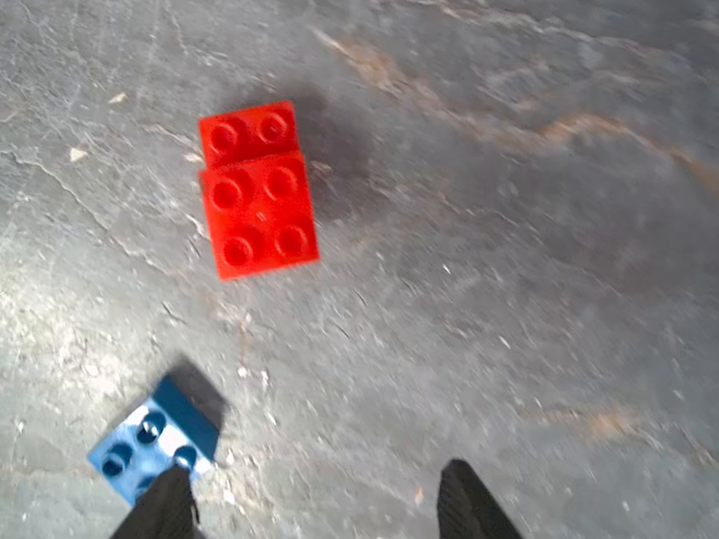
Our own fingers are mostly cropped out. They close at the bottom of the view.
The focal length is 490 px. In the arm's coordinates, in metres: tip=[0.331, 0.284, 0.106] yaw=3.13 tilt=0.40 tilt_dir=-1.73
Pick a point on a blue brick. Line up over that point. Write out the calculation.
Blue brick: at (152, 442)
Where the gripper would land: (297, 354)
Gap right in the image ~ -0.051 m
Gap up in the image ~ -0.023 m
Image right, in the arm's axes = (cos(yaw), sin(yaw)) = (cos(3.13), sin(3.13)) = (-1.000, 0.012)
Image up, in the arm's axes = (-sin(yaw), cos(yaw)) = (-0.012, -1.000)
Move = gap right * image right + gap up * image up = -0.051 * (-1.000, 0.012) + (-0.023) * (-0.012, -1.000) = (0.051, 0.022) m
New position = tip + move = (0.331, 0.284) + (0.051, 0.022) = (0.382, 0.306) m
Distance to move = sqrt(0.051**2 + 0.022**2) = 0.056 m
Already lined up (within 0.02 m)? 0.056 >= 0.02, so no
